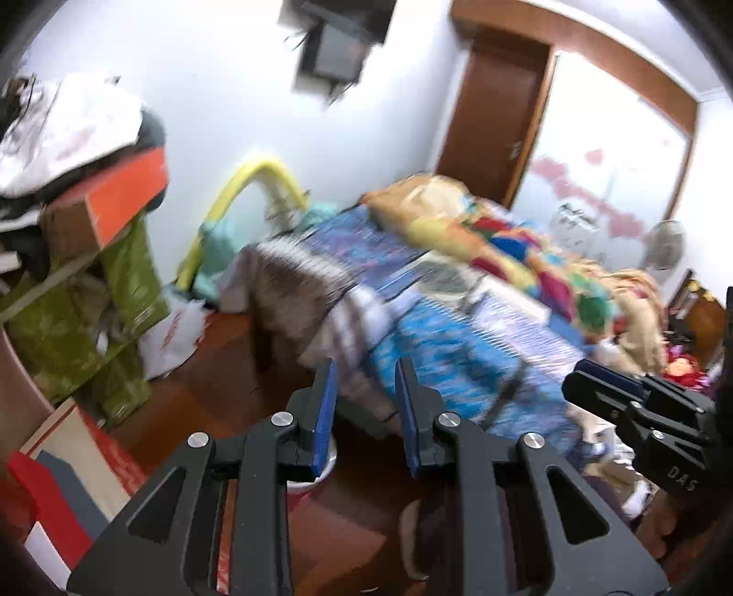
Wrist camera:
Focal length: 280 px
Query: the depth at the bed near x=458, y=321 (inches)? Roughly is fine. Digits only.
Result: 23
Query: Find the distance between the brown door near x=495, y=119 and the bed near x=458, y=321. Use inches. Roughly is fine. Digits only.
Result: 114
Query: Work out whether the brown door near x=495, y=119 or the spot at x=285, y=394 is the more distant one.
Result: brown door near x=495, y=119
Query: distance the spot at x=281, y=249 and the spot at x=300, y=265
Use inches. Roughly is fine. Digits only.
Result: 3
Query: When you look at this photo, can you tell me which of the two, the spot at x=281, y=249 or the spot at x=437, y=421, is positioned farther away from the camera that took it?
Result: spot at x=281, y=249
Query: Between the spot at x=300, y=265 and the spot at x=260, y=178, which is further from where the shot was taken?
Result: spot at x=260, y=178
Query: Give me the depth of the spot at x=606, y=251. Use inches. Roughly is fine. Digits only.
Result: 72
